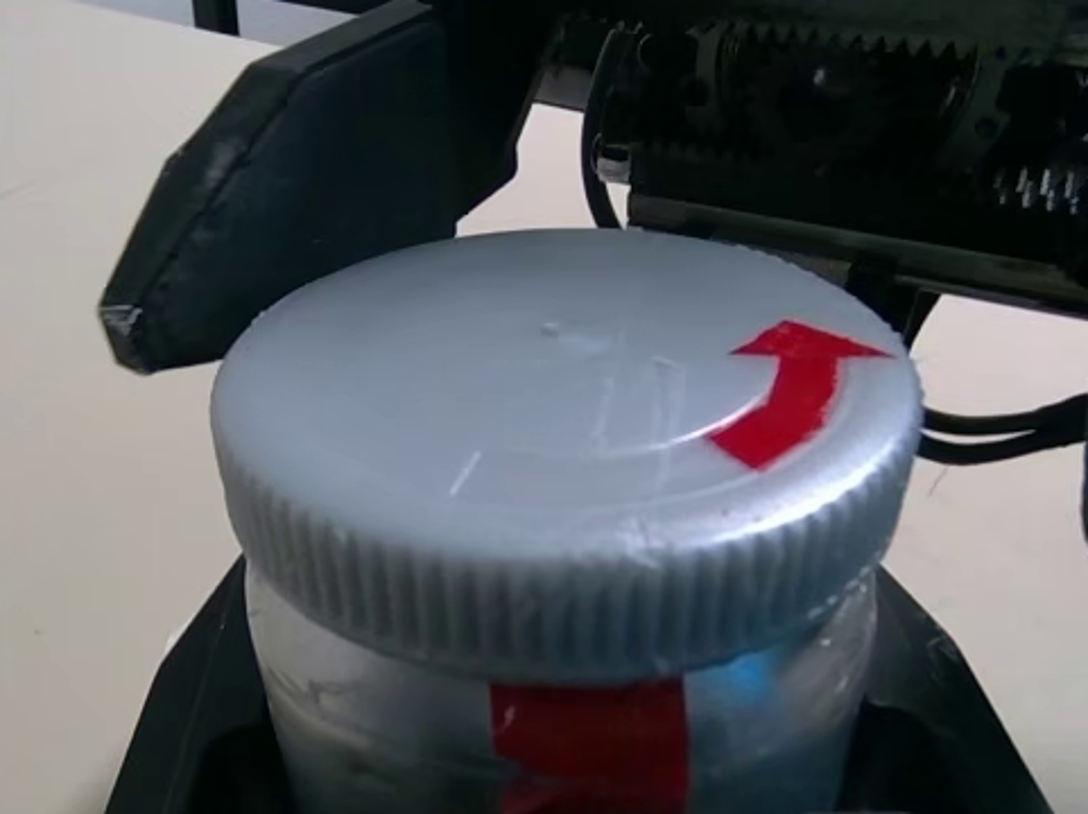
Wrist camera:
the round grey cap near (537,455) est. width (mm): 54
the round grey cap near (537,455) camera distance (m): 0.067
